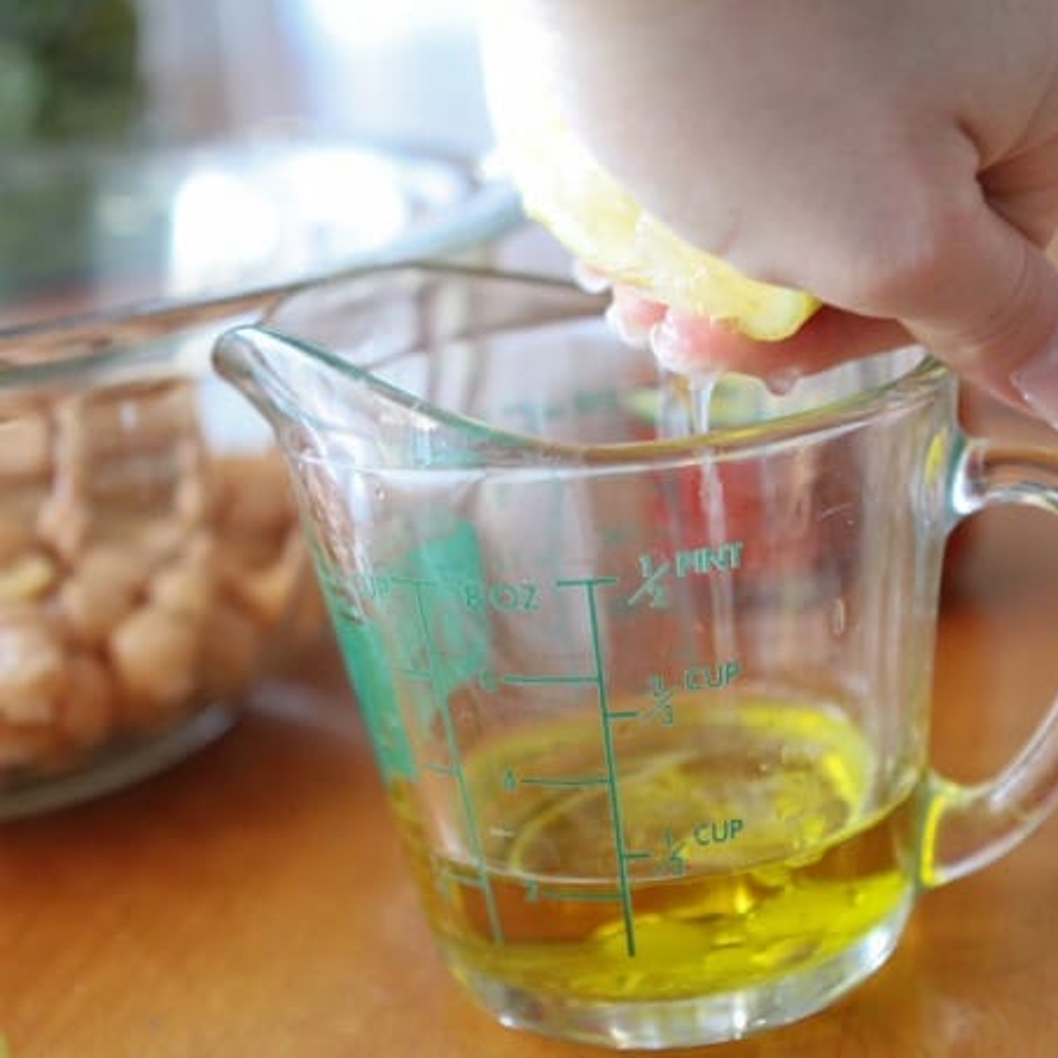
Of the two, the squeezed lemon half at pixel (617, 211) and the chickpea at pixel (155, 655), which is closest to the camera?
squeezed lemon half
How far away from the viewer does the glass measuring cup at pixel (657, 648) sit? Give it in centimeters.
36.9
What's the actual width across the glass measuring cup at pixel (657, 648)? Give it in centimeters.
10.1
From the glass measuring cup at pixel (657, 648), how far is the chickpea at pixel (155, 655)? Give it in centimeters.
11.4
